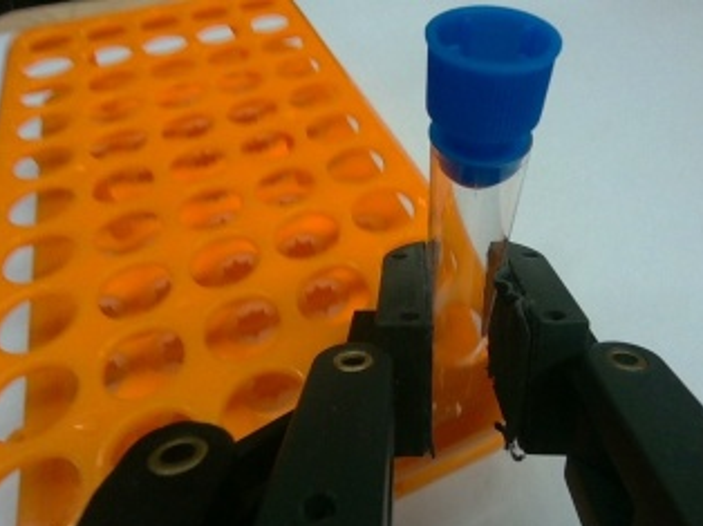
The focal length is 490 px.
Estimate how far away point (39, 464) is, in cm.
9.5
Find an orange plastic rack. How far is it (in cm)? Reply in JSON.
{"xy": [204, 195], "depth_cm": 14.5}
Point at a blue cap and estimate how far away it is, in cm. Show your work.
Position in the image: (495, 45)
Opposite edges: (428, 97), (545, 97)
Size in the image = 545 - 428 = 117 px
Actual size ≈ 1.3 cm
Distance from the camera = focal length · actual size / size in the image = 490 · 1.3 / 117 = 5.4 cm
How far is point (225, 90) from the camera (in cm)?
18.3
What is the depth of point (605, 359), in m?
0.071
